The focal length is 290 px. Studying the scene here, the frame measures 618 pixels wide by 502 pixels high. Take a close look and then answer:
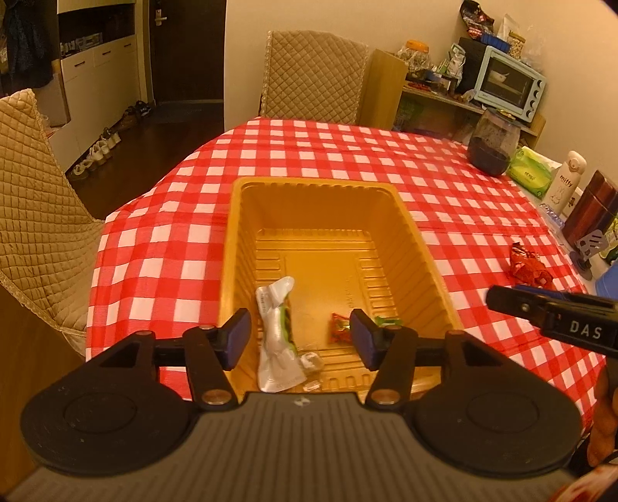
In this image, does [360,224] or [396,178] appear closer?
[360,224]

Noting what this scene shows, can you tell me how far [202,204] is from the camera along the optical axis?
402mm

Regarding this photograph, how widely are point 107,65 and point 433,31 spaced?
8.142 ft

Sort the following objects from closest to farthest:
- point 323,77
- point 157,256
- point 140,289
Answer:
point 140,289 → point 157,256 → point 323,77

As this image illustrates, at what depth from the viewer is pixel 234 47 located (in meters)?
1.141

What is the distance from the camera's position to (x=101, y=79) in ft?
5.528

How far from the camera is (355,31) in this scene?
1098mm

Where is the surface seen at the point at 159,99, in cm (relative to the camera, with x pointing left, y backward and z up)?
(160.0, -269.0, 163.8)

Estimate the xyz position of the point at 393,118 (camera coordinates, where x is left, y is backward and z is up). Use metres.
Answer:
(-0.387, -1.072, 0.518)

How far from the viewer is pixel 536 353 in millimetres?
274

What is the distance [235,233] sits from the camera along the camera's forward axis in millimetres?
285

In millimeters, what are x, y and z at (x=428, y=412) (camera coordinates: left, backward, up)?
(-28, -51, -37)

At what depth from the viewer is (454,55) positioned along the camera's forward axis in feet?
3.442

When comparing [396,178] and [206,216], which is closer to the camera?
[206,216]

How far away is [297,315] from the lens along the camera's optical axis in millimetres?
299

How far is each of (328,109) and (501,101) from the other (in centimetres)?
89.3

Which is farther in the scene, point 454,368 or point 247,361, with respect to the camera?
point 247,361

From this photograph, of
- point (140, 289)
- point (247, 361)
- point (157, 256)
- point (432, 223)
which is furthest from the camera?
point (432, 223)

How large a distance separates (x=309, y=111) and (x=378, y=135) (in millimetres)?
626

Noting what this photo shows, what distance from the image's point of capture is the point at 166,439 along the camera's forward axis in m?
0.042

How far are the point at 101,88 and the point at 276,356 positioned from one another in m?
2.632

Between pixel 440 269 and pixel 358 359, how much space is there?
188 mm

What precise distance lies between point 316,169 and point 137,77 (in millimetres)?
2983
